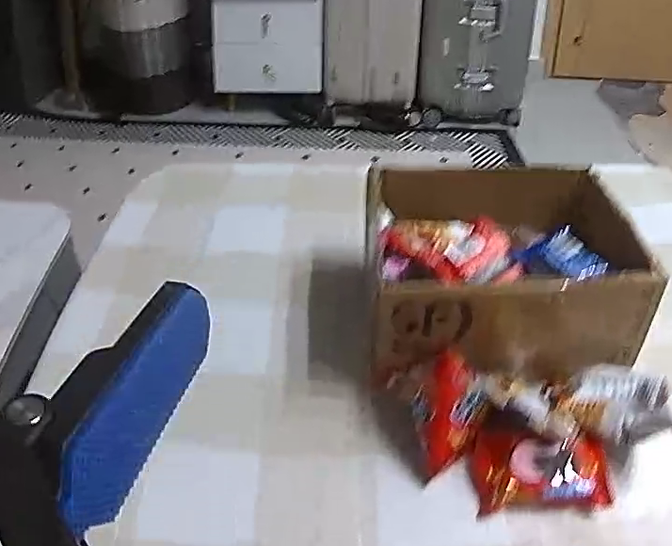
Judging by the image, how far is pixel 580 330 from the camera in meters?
0.407

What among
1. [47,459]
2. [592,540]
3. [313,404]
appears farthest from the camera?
[313,404]

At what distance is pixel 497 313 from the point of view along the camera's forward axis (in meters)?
0.404

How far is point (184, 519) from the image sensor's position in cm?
37.1

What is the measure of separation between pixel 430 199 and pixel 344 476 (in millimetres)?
270

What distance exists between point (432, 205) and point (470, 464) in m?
0.251

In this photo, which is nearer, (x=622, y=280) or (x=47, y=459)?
(x=47, y=459)

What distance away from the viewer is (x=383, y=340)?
0.427m

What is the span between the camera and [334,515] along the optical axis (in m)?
0.374

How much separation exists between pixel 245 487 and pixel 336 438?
0.079 m

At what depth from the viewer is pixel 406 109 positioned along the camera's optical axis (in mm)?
2103

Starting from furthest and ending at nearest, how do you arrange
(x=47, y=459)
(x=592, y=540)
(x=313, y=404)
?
(x=313, y=404) → (x=592, y=540) → (x=47, y=459)

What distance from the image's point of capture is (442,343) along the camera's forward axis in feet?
1.391

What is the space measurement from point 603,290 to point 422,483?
189 millimetres

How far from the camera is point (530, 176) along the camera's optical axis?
51.0 centimetres

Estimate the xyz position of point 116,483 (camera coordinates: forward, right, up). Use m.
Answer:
(0.081, -0.035, -0.034)

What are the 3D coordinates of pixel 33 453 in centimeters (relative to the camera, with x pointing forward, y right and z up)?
(6.9, -4.2, -2.7)

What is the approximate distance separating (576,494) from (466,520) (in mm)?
75

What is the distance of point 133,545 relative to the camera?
0.351 metres

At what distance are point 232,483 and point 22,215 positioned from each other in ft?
2.287

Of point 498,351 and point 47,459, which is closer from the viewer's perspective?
point 47,459

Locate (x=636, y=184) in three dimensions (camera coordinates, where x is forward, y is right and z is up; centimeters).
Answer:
(70.0, 40.4, 10.7)
